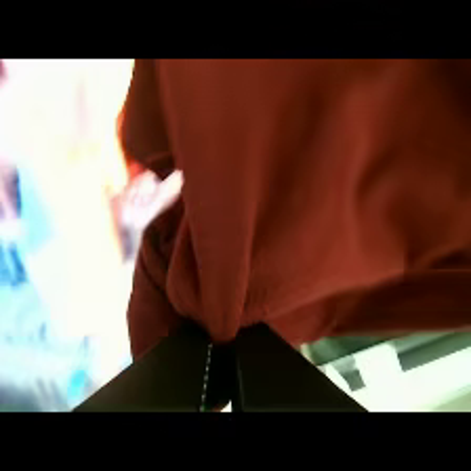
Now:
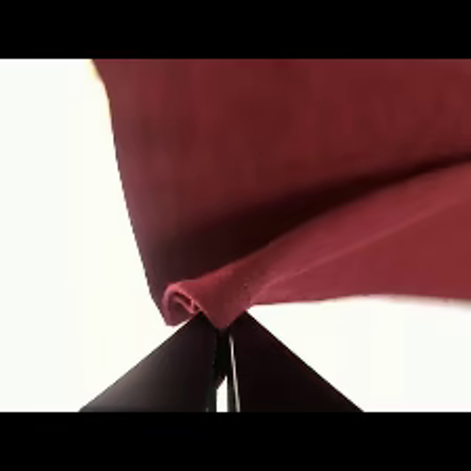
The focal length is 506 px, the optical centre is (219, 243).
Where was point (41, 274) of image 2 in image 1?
[72, 285]
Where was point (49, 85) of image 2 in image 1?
[26, 169]
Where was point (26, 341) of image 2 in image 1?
[80, 328]
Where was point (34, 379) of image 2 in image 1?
[96, 349]
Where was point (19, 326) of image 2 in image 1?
[73, 321]
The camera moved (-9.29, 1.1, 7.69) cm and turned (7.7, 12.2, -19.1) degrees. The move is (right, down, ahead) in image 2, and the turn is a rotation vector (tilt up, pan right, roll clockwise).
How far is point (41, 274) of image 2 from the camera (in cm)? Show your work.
Same point in image 1: (72, 285)
Lens distortion: small
With the camera's turn undone = (72, 285) rotated by (-7.7, -12.2, 19.1) degrees = (-74, 285)
Shift in x = -74 - 41 = -115 px
Pixels from centre = -74 - 219 = -293 px
Depth = (focal length * move right - pixels from centre * move ahead) / shift = (506 * (-9.29) - (-293) * 7.69) / (-115) = (-4700.74 - (-2253.17)) / (-115) = -2447.57 / (-115) = 21.3 cm
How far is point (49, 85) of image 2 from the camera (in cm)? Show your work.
Same point in image 1: (26, 169)
Lens distortion: small
With the camera's turn undone = (26, 169) rotated by (-7.7, -12.2, 19.1) degrees = (-75, 150)
Shift in x = -75 - 49 = -124 px
Pixels from centre = -75 - 219 = -294 px
Depth = (focal length * move right - pixels from centre * move ahead) / shift = (506 * (-9.29) - (-294) * 7.69) / (-124) = (-4700.74 - (-2260.86)) / (-124) = -2439.88 / (-124) = 19.7 cm
